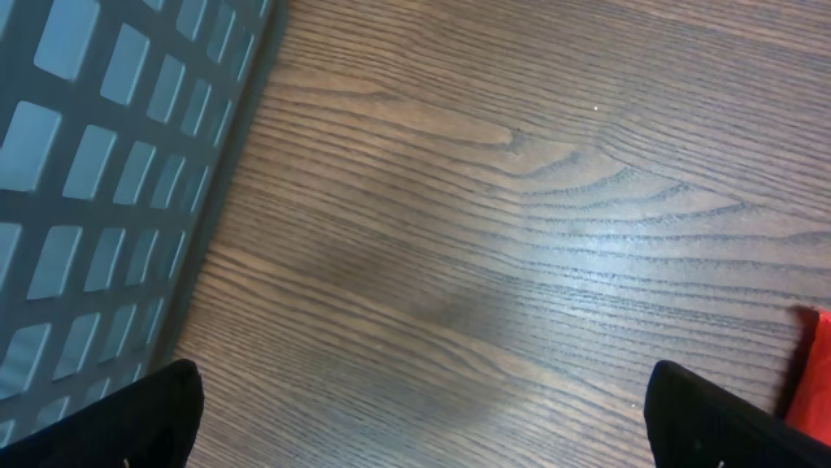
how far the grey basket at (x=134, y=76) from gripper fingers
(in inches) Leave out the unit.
5.8
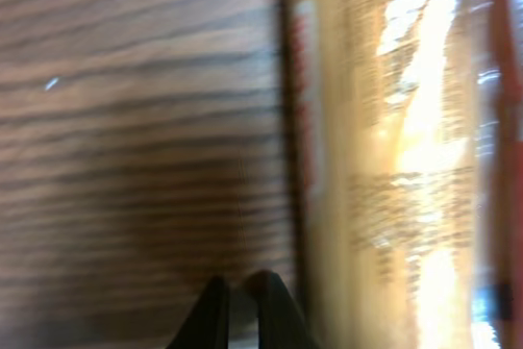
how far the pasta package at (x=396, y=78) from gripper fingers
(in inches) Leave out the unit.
2.7
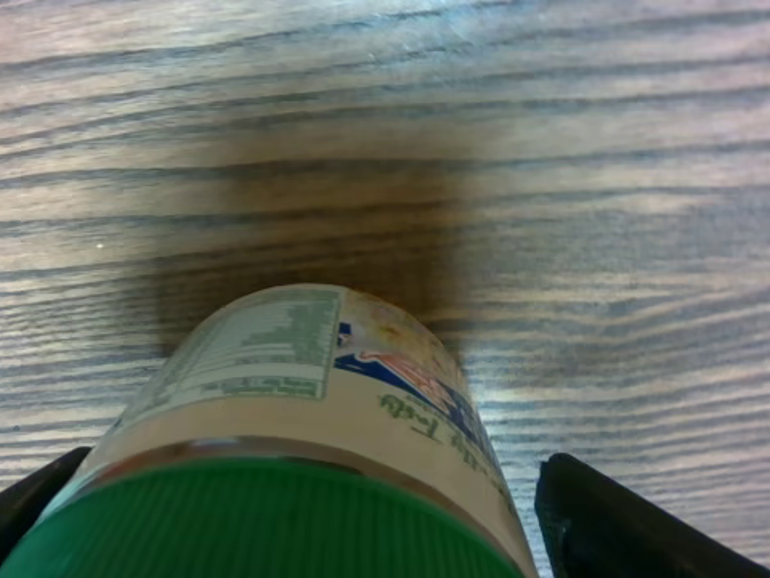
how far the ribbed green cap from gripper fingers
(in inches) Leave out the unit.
1.7
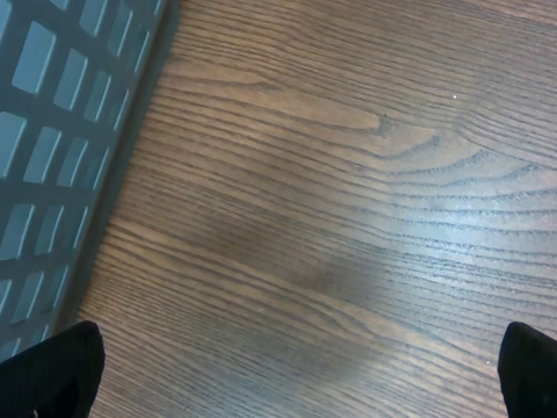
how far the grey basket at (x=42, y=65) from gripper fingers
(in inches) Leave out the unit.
5.8
